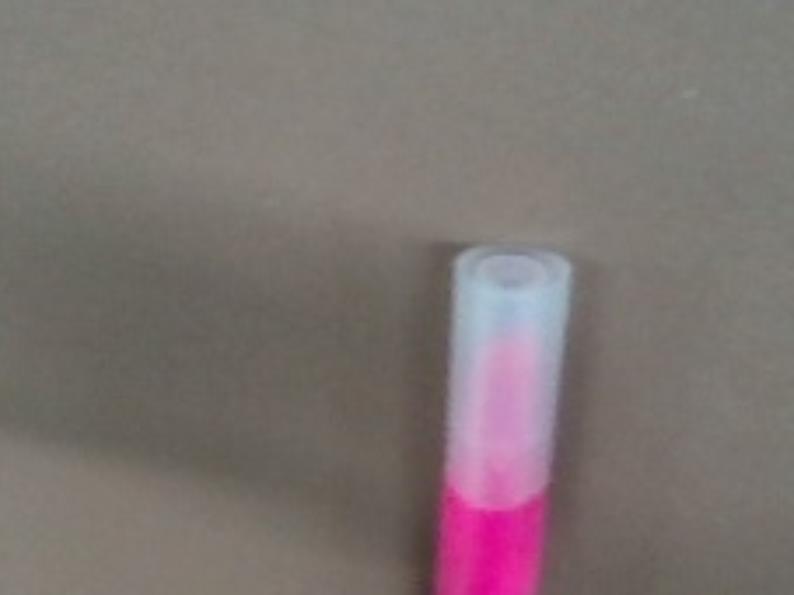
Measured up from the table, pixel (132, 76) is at 0 mm.
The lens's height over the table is 169 mm.
